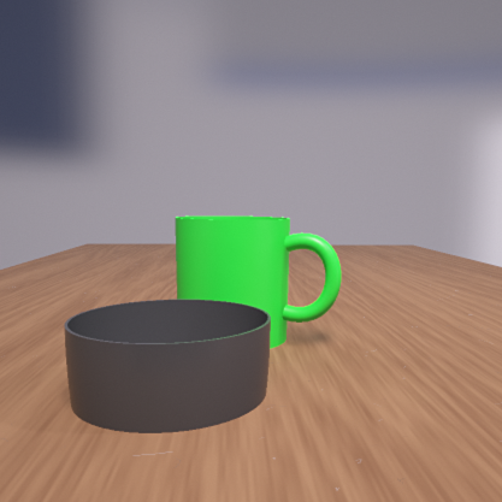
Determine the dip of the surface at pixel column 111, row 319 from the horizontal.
around 89°
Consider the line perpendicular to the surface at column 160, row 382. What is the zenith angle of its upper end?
around 88°
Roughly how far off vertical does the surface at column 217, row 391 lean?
around 3°
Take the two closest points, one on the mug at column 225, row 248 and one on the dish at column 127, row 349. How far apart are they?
around 20 mm
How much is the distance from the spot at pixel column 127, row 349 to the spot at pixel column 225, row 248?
around 116 mm
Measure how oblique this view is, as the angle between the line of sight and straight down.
around 85°
